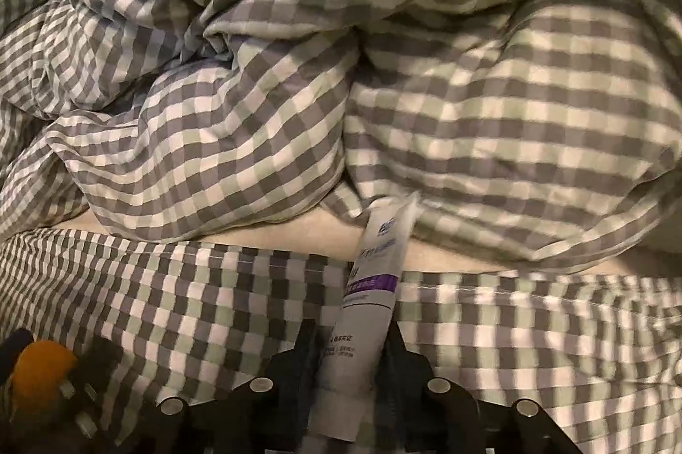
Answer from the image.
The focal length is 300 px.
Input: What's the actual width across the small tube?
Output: 0.021 metres
